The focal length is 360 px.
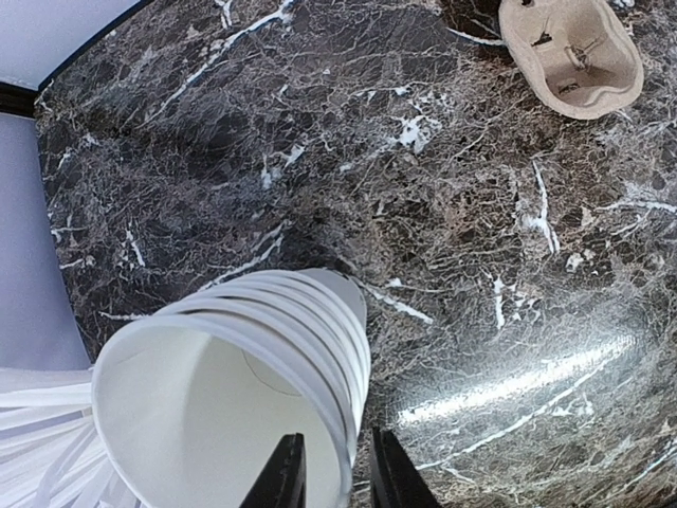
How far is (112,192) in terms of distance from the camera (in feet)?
1.028

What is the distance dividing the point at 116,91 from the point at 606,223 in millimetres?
466

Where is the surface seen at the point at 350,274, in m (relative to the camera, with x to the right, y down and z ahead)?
(0.016, 0.015, 0.274)

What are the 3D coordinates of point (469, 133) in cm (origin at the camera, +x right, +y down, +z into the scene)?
(10.3, -9.0, 24.5)

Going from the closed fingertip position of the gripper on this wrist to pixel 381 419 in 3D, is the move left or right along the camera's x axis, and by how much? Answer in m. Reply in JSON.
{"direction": "right", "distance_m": 0.041}

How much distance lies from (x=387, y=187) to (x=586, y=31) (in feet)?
0.686

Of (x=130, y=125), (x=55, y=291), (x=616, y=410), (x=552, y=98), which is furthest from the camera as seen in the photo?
(x=55, y=291)

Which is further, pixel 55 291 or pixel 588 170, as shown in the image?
pixel 55 291

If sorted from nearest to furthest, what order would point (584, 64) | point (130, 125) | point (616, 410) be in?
point (584, 64) → point (616, 410) → point (130, 125)

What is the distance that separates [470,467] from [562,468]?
9.6 centimetres

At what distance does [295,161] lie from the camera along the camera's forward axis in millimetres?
273

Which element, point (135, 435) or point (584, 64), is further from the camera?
point (584, 64)

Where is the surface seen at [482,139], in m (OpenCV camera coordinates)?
(0.113, -0.086, 0.244)

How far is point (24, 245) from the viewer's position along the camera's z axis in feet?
1.080

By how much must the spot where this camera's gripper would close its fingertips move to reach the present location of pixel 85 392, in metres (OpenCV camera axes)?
(-0.148, 0.027, 0.079)

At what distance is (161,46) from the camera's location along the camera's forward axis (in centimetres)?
28.8

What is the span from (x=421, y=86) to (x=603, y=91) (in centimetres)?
13.6

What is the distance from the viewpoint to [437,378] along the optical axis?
0.268 metres

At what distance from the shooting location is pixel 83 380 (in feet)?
0.569

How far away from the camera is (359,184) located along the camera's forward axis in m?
0.266

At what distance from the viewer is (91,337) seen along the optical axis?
340 mm

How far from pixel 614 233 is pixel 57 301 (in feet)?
1.868

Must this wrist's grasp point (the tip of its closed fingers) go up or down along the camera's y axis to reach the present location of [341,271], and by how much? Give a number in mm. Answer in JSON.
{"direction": "up", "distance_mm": 42}

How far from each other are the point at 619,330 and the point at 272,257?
299 mm

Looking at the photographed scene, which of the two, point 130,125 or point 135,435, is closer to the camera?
point 135,435

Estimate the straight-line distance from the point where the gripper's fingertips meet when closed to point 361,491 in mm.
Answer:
261

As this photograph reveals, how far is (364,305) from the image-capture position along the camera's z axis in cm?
26.8
